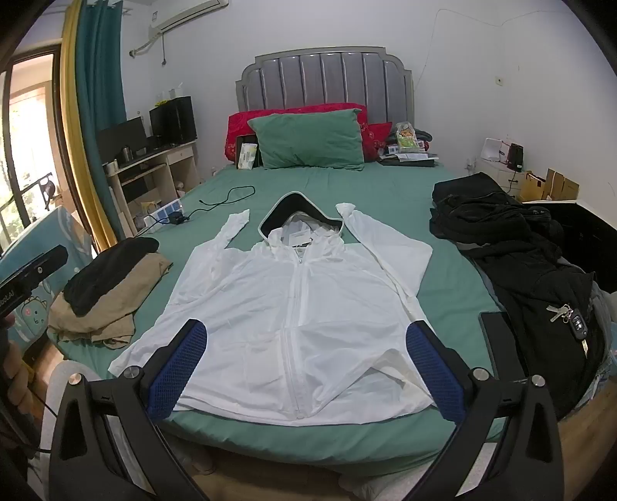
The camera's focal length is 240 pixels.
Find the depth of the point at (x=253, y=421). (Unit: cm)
25.4
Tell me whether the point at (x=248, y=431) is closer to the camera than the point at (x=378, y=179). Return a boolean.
True
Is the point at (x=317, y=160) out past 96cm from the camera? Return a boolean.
True
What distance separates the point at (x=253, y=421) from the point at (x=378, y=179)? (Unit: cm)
105.2
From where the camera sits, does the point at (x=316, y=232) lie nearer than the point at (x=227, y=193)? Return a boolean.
True
